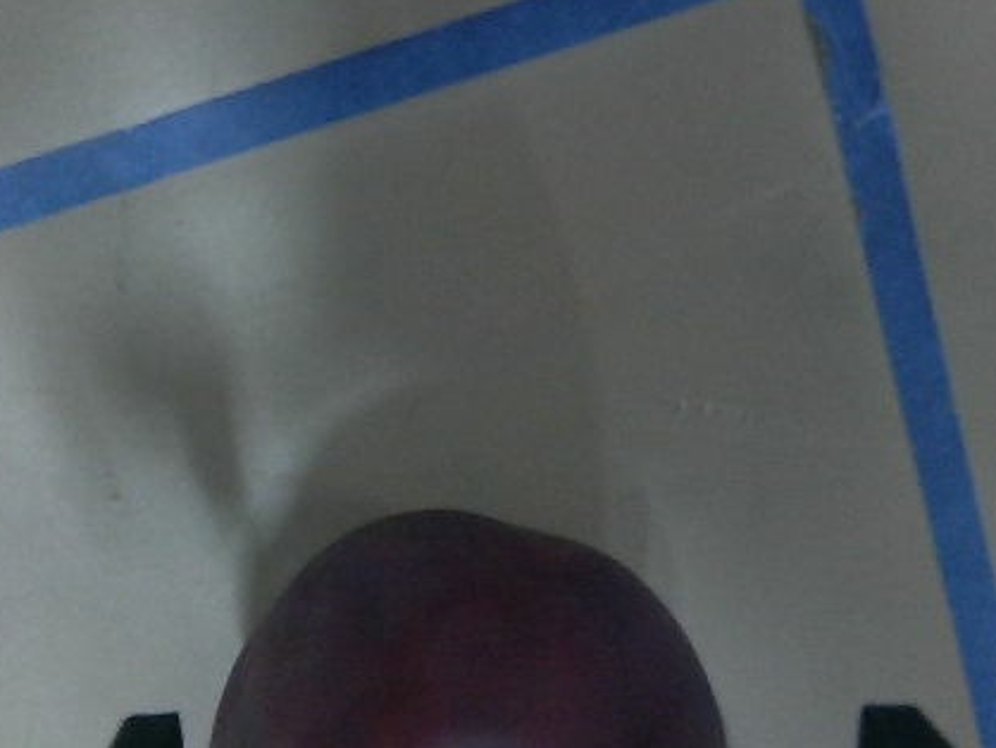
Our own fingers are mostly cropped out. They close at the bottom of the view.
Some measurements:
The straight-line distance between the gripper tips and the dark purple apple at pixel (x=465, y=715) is 0.9 in.
